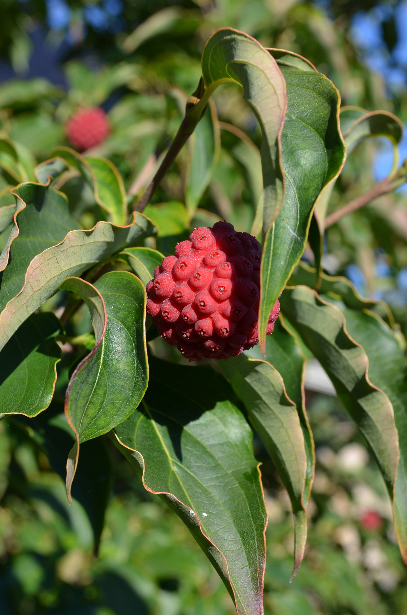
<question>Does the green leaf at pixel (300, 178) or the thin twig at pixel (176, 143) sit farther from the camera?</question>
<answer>the thin twig</answer>
